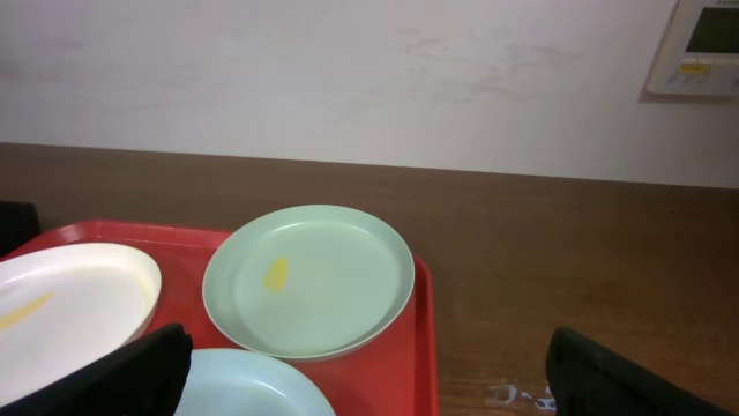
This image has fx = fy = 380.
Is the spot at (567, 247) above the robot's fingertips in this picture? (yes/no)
yes

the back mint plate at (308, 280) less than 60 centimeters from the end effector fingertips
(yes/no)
yes

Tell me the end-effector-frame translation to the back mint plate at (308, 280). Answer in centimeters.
left 5.5 centimeters, down 13.7 centimeters, forward 21.9 centimeters

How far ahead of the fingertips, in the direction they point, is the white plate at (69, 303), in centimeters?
approx. 18.9 centimeters

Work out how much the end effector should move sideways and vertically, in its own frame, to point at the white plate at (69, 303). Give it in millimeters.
left 263 millimeters, down 143 millimeters

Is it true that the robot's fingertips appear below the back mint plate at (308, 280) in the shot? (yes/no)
yes

